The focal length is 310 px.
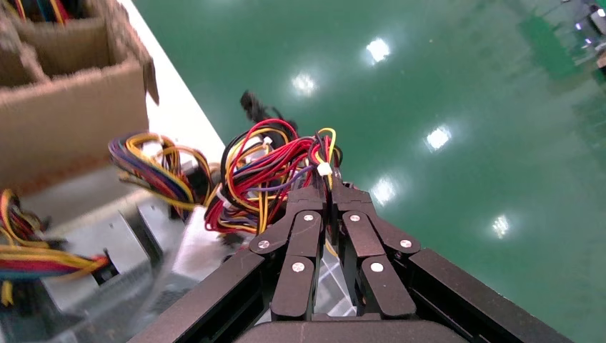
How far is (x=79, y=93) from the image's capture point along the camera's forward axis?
33.2 cm

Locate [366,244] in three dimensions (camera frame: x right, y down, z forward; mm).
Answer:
(20, 22, 100)

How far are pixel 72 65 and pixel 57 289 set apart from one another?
28.5 cm

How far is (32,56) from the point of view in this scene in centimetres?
34.2

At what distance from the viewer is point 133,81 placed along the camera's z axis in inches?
14.69

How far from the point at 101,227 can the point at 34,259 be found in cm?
6.4

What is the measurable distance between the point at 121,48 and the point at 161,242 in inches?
9.44

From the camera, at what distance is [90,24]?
0.37 meters

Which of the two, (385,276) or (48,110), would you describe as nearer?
(385,276)

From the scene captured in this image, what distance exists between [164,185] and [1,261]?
0.441ft

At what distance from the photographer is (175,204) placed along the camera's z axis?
12.21 inches

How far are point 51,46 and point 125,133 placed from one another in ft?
0.43

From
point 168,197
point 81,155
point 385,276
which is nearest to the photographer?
point 385,276

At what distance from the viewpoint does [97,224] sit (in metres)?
0.32

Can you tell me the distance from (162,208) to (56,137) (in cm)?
15.2

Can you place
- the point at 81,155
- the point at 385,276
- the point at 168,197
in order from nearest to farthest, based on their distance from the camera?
1. the point at 385,276
2. the point at 168,197
3. the point at 81,155

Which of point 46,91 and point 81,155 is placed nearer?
point 46,91

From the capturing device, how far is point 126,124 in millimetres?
427

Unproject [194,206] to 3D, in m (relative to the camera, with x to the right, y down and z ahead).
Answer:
(-0.111, 0.032, 0.312)

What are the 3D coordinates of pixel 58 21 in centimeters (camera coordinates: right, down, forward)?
(-30.3, -18.9, 37.9)

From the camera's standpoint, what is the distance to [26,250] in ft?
0.85

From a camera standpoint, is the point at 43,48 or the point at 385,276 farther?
the point at 43,48

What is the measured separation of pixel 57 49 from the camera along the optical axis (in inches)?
14.69
